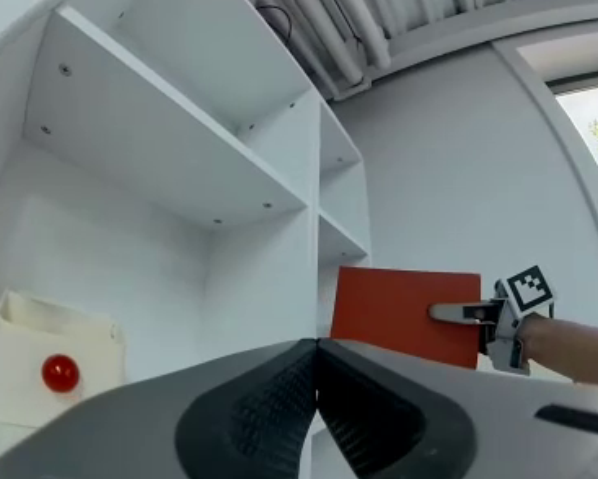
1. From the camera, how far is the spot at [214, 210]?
~16.2 in
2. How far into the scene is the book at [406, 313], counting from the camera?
~14.8 in
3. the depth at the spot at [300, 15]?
~32.7 in
